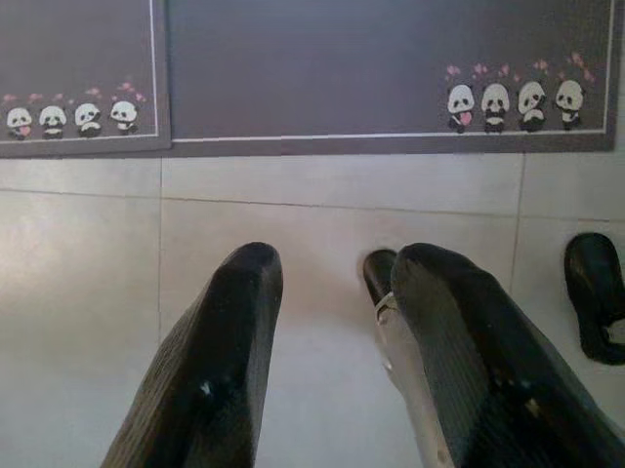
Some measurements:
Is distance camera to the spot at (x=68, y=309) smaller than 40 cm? No
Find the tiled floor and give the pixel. (x=88, y=292)
